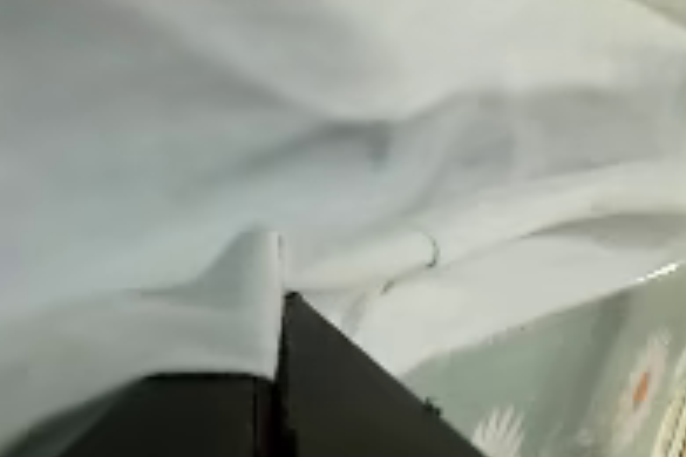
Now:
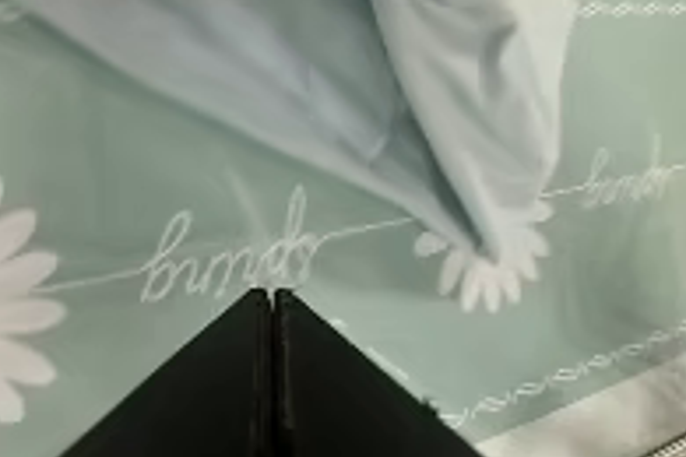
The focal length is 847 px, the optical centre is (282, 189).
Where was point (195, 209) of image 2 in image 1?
out of view
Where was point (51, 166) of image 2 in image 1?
out of view
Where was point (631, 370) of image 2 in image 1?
out of view
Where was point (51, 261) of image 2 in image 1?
out of view
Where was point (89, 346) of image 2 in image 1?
out of view
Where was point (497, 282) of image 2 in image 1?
out of view
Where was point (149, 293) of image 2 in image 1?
out of view
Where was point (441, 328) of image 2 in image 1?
out of view
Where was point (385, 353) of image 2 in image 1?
out of view
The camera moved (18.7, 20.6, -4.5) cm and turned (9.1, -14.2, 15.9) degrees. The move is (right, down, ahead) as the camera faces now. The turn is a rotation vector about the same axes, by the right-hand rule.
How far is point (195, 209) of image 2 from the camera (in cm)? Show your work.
Match in image 1: out of view, so can't triangulate
Depth by eye ≈ 37.1 cm
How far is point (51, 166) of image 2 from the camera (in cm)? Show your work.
Match in image 1: out of view, so can't triangulate
Depth by eye ≈ 33.4 cm
